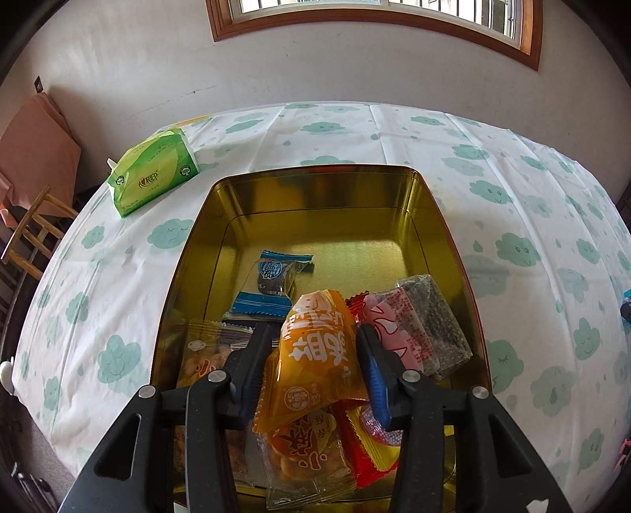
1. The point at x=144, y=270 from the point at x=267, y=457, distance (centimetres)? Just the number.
21.2
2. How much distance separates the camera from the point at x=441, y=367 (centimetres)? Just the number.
10.5
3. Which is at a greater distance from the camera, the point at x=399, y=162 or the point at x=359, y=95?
point at x=359, y=95
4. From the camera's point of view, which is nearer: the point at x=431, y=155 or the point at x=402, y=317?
point at x=402, y=317
